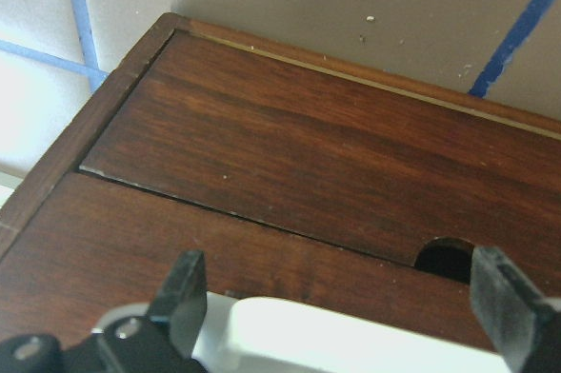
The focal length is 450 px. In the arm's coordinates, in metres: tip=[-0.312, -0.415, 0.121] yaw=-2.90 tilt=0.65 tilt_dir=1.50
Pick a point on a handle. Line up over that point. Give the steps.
Handle: pixel (356, 345)
Where the gripper would land: (381, 47)
Offset right in the picture ~ 0.011 m (as if seen from straight overhead; perspective puts the point's pixel left of the landing spot)
Offset up in the picture ~ -0.030 m
Picture right, in the arm's axes = (cos(yaw), sin(yaw)) = (cos(-2.90), sin(-2.90)) = (-0.971, -0.239)
Picture up, in the arm's axes = (-sin(yaw), cos(yaw)) = (0.239, -0.971)
Move = offset right * picture right + offset up * picture up = 0.011 * (-0.971, -0.239) + (-0.030) * (0.239, -0.971) = (-0.018, 0.027) m
New position = tip + move = (-0.312, -0.415) + (-0.018, 0.027) = (-0.330, -0.388) m
Distance to move = sqrt((-0.018)**2 + 0.027**2) = 0.032 m
Lined up before moving (within 0.02 m)? 0.032 >= 0.02, so no
